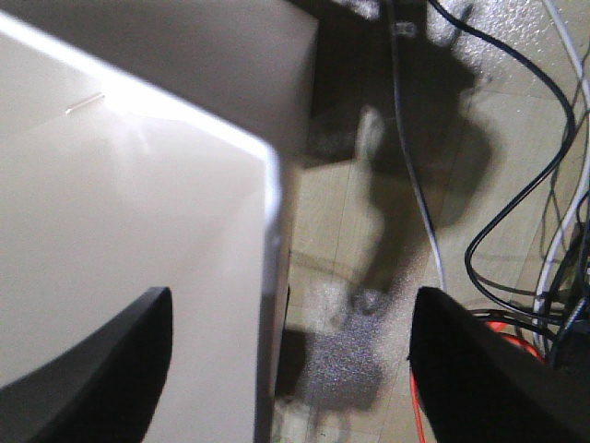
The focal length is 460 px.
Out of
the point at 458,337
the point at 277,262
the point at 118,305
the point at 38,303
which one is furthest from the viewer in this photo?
the point at 118,305

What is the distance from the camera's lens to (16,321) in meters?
0.270

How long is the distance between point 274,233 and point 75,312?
20.5 centimetres

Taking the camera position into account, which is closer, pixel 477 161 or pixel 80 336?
pixel 80 336

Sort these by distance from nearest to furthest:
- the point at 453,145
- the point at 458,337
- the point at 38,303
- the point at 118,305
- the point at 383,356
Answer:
the point at 458,337
the point at 38,303
the point at 118,305
the point at 453,145
the point at 383,356

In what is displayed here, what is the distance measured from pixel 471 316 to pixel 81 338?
1.037ft

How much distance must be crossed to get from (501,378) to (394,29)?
1.635 ft

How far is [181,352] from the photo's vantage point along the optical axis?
333mm

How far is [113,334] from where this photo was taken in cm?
9.5

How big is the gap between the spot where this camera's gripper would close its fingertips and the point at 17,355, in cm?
21.9

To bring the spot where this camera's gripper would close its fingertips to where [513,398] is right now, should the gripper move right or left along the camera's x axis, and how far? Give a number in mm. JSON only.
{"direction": "right", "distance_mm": 35}

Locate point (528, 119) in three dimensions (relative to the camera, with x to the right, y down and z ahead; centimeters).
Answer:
(27.2, -10.1, 53.7)

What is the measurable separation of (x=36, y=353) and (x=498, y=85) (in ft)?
1.684

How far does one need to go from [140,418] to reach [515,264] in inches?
23.93

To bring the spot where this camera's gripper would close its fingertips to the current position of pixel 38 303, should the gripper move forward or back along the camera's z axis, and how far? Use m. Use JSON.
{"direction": "forward", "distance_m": 0.166}

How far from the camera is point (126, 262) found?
34.4 cm

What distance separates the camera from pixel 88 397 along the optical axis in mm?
74

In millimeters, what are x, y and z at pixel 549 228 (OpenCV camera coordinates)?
(324, 28, 587)

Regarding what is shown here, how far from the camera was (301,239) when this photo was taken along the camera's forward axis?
652 mm

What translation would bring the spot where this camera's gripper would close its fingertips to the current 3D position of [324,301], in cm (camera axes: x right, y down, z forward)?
(4.3, 11.4, 57.3)

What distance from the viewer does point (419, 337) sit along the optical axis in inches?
4.69

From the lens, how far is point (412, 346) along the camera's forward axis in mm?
128

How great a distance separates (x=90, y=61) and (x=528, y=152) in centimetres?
53.4

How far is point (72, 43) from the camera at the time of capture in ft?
0.469

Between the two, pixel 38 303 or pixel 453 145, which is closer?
pixel 38 303

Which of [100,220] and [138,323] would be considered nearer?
[138,323]

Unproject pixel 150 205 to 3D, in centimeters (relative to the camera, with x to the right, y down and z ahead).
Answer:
(-12.8, -0.1, 40.7)
